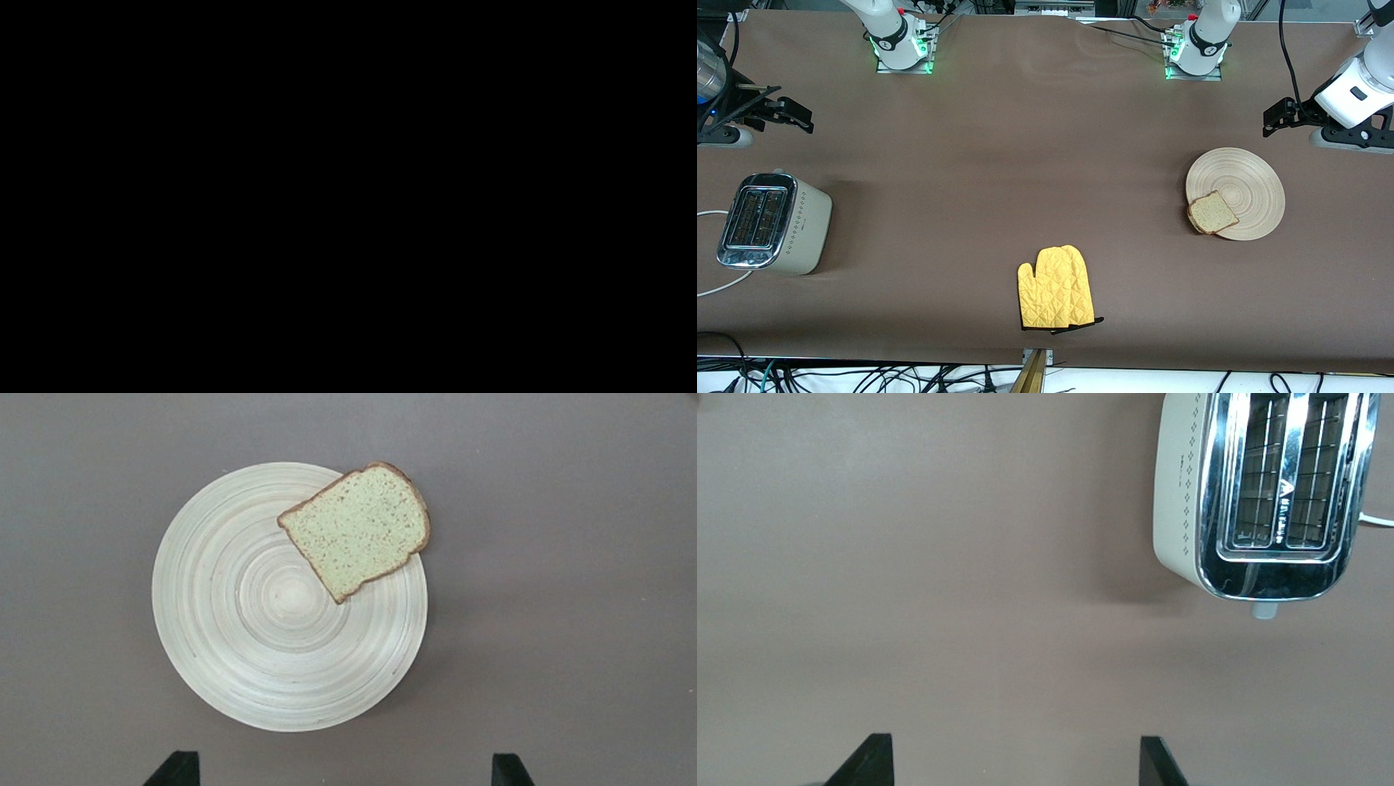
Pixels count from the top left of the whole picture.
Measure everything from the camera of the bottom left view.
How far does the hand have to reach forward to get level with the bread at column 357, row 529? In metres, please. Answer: Estimated 0.356m.
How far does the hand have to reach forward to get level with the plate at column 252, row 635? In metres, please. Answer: Estimated 0.407m.
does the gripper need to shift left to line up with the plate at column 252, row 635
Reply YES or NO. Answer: YES
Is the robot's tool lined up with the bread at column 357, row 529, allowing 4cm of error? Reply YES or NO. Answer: NO
